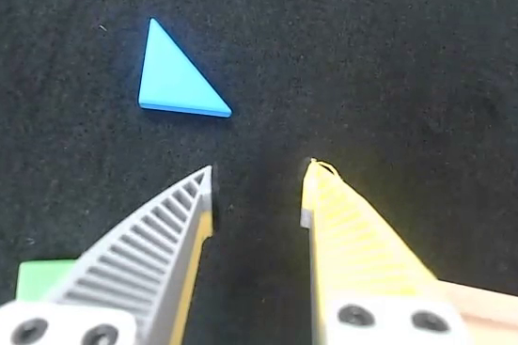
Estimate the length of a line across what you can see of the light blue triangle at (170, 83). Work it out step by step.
Actual size ~ 2.4 cm
Endpoints: (143, 107), (193, 65)
Apparent size = sqrt((193 - 143)**2 + (107 - 65)**2) = 65 px
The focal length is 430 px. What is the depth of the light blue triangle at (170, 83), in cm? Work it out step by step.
Distance = focal length * actual size / apparent size = 430 * 2.4 / 65 = 15.9 cm
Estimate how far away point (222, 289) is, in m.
0.151
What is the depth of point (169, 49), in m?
0.160
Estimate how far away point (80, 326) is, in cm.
7.0
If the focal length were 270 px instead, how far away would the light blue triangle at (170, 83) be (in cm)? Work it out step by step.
Distance = focal length * actual size / apparent size = 270 * 2.4 / 65 = 10.0 cm
